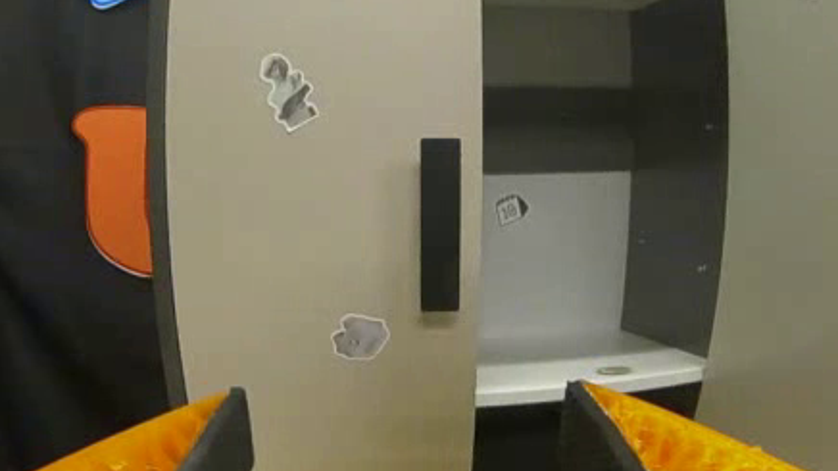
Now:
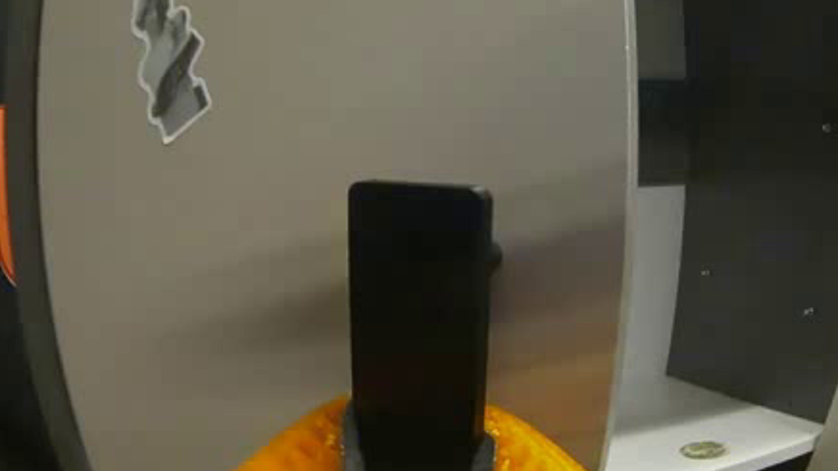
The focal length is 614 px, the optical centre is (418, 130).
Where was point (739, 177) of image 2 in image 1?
[664, 166]
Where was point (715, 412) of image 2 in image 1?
[638, 351]
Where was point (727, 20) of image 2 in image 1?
[655, 42]
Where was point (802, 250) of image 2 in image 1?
[697, 221]
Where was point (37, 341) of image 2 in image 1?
[155, 254]
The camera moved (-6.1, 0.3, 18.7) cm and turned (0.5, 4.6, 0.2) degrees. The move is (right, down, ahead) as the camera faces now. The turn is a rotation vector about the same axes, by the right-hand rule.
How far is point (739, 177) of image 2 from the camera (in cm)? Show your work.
Same point in image 1: (664, 166)
Lens distortion: too large to triangulate
Estimated depth: about 49.4 cm
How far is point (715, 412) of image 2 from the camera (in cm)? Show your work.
Same point in image 1: (638, 351)
Lens distortion: too large to triangulate
Estimated depth: about 44.3 cm
